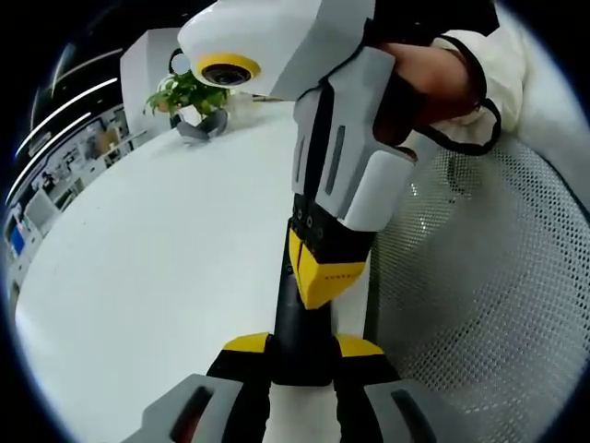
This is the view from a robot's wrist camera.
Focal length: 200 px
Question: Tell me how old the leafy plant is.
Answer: I can't tell its age from a photo.

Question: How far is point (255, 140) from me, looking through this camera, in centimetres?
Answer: The camera is 42.9 cm from point (255, 140).

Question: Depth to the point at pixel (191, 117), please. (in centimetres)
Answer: Close to 50.6 cm.

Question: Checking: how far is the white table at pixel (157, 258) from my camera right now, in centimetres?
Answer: 17.0 cm from the camera.

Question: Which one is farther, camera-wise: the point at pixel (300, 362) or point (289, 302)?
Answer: Point (289, 302).

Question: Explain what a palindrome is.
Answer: A palindrome is a word or phrase that reads the same forwards and backwards, such as "level".

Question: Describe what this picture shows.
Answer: A wide-angle view shows a hand-held gripper with yellow tips above a long black object by a white table, with a mesh surface on the right and a leafy plant in the background.

